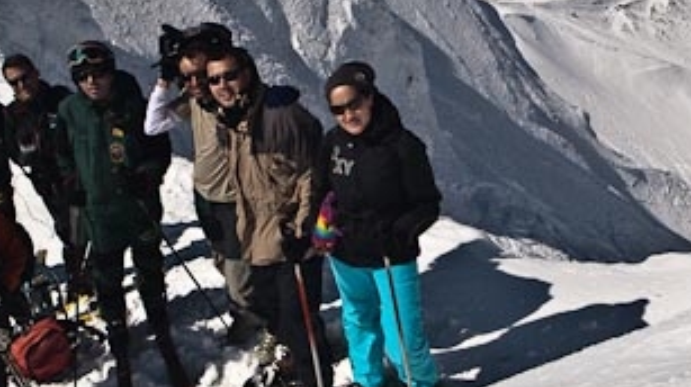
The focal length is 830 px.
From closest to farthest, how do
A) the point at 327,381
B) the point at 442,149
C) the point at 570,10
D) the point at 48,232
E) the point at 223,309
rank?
1. the point at 327,381
2. the point at 223,309
3. the point at 48,232
4. the point at 442,149
5. the point at 570,10

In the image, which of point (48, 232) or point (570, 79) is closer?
point (48, 232)

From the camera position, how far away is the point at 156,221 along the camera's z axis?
5.81m

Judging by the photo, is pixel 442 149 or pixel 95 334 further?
pixel 442 149

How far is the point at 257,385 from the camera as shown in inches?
224

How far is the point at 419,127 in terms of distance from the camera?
46.0ft

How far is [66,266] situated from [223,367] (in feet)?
6.15

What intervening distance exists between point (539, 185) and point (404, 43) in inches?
147

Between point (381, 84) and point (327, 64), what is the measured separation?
99 centimetres

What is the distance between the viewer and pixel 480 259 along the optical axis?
7.60 metres

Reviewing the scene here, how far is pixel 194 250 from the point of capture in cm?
759

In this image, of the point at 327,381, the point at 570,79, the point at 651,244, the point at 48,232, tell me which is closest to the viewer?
the point at 327,381

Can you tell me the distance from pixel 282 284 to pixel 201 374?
118 cm

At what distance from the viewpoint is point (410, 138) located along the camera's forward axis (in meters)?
4.68

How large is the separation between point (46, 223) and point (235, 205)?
3.11 m

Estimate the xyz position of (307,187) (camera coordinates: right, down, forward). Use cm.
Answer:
(-22, -4, 506)

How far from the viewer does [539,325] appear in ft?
21.5

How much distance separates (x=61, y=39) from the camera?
9.78 meters

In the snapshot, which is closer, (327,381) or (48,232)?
(327,381)

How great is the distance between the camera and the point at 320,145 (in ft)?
16.2

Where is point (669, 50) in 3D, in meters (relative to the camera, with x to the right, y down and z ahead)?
(14.45, -6.36, 35.23)

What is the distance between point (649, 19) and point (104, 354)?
3726 centimetres

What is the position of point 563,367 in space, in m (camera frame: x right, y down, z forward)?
(1.27, 1.02, 4.78)
